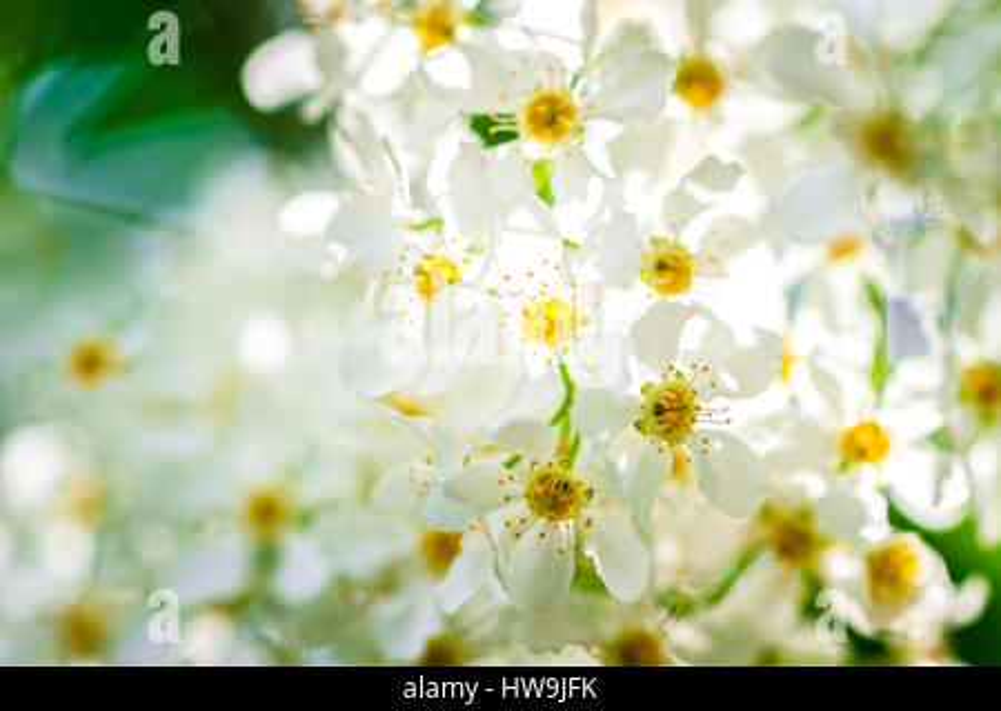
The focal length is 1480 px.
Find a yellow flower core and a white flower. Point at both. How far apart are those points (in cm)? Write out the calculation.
Yellow flower core: at (668, 409), depth ≈ 9.2 cm
White flower: at (548, 527), depth ≈ 9.3 cm
Gap in the image plane ≈ 1.0 cm
Depth gap = 9.3 - 9.2 = 0.1 cm
Total distance = sqrt(gap in the image plane^2 + depth gap^2) = sqrt(1.0^2 + 0.1^2) = 1.0 cm
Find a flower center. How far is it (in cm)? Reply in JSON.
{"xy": [554, 494], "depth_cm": 9.3}
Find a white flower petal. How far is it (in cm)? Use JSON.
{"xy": [541, 567], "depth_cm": 9.2}
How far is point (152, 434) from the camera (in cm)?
11.3
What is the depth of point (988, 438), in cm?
11.3
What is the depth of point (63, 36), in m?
0.115
